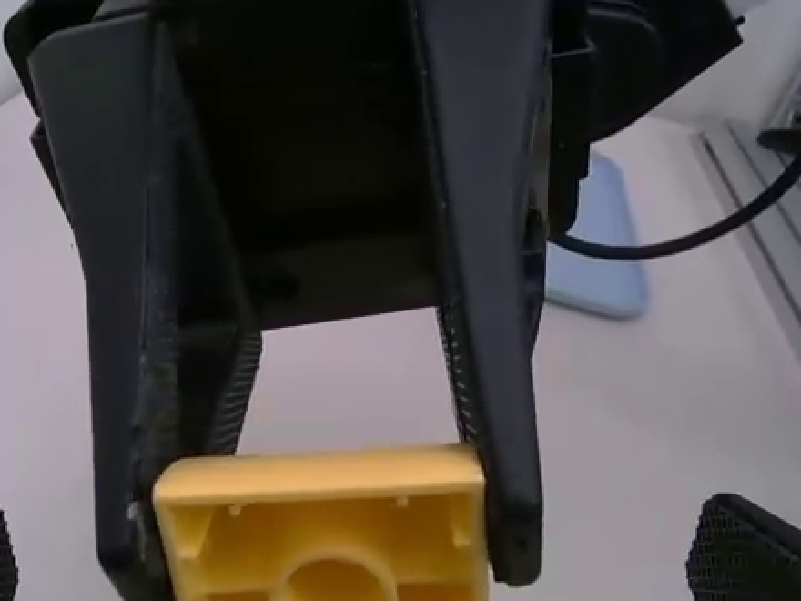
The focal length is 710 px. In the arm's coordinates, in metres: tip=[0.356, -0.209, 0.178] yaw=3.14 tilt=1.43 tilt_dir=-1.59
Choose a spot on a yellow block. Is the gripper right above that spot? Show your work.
Yellow block: pixel (332, 590)
Going straight down, the gripper lands: below the picture
Offset right in the picture ≈ -0.004 m
Offset up in the picture ≈ -0.016 m (measured parallel to the ground, though from here the point appears above the landing spot)
Picture right, in the arm's axes = (cos(yaw), sin(yaw)) = (cos(3.14), sin(3.14)) = (-1.000, 0.002)
Picture up, in the arm's axes = (-sin(yaw), cos(yaw)) = (-0.002, -1.000)
Move = offset right * picture right + offset up * picture up = -0.004 * (-1.000, 0.002) + (-0.016) * (-0.002, -1.000) = (0.004, 0.016) m
Goal = tip + move = (0.356, -0.209) + (0.004, 0.016) = (0.360, -0.193) m
Length of the move = sqrt(0.004^2 + 0.016^2) = 0.016 m
Lined up (within 0.02 m)? 0.016 < 0.02, so yes
